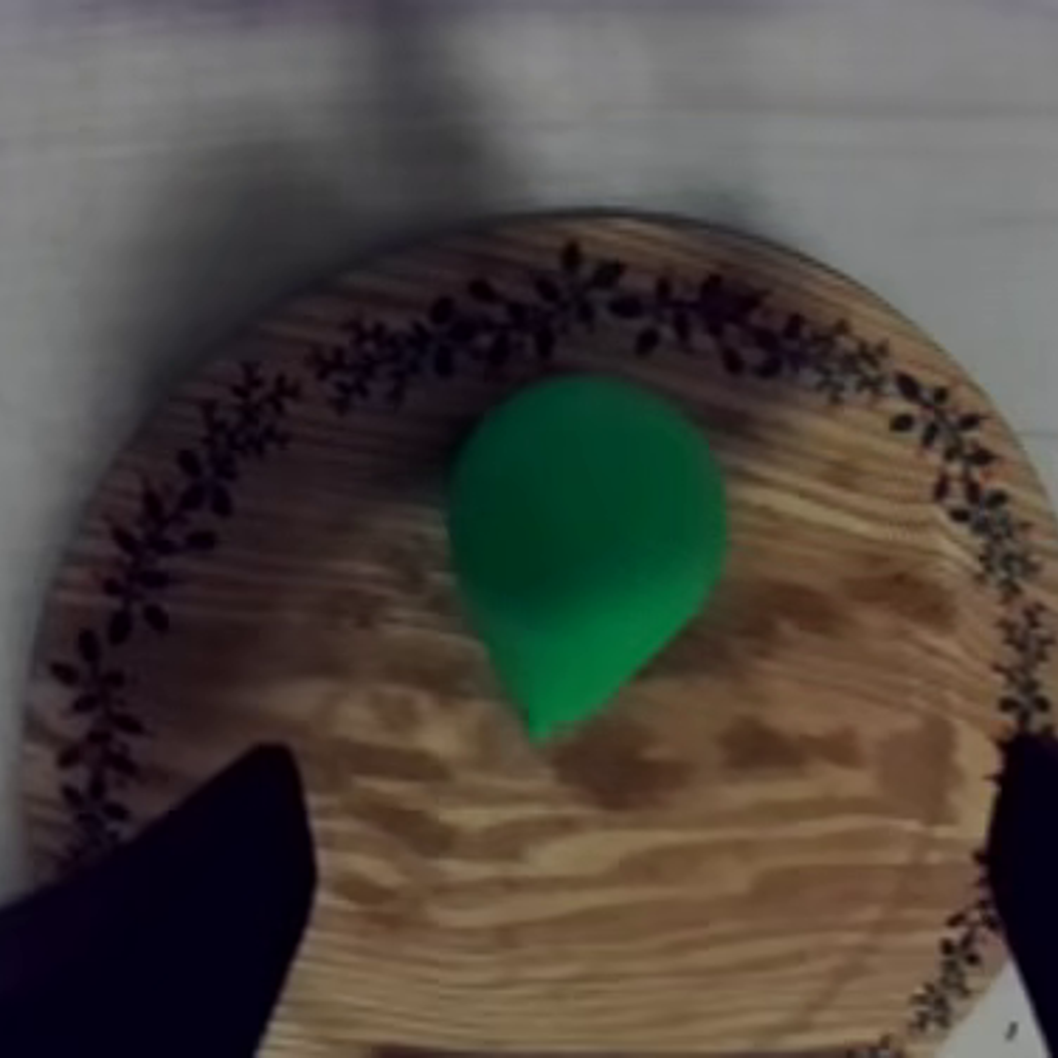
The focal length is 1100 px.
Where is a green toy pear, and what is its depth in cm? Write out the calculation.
Location: (589, 538)
Endpoints: (519, 392), (651, 656)
Size in pixels = √((651 − 519)² + (656 − 392)²) = 295 px
True size ≈ 6.3 cm
Distance = focal length × true size ÷ size in pixels = 1100 × 6.3 ÷ 295 = 23.5 cm
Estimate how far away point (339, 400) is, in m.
0.244
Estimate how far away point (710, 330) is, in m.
0.267
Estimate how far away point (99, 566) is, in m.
0.232
